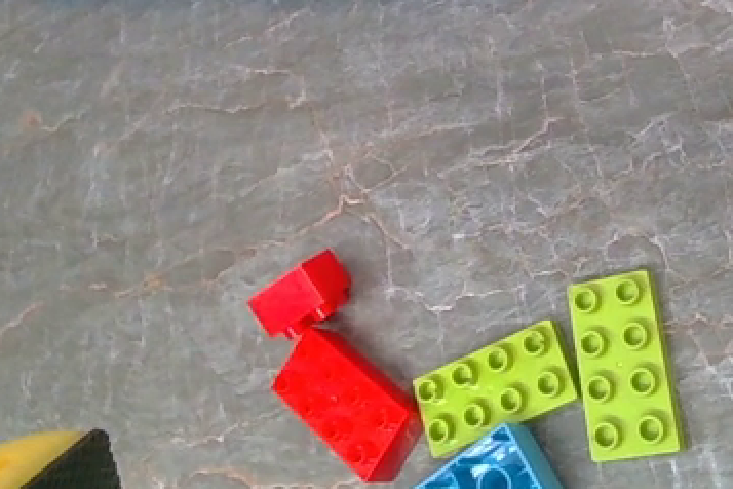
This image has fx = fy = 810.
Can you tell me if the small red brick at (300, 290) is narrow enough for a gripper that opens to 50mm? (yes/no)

Yes.

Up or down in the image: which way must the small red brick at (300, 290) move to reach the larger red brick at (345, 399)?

Down.

